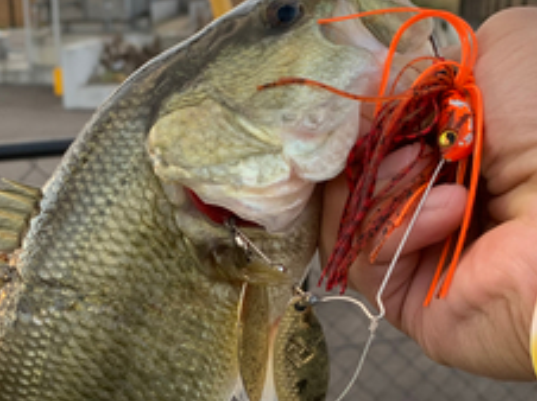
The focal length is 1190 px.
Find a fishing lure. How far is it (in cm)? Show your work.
Location: (421, 124)
Opposite edges: (343, 290), (440, 10)
Span in pixels = √((440 − 343)² + (290 − 10)²) = 296 px
Physical span ≈ 9.9 cm
Depth = focal length × physical span / span in pixels = 1190 × 9.9 / 296 = 39.8 cm
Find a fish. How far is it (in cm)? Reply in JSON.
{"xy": [119, 373], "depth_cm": 40.6}
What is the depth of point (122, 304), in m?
0.401
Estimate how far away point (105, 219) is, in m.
0.398
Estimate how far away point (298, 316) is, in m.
0.424
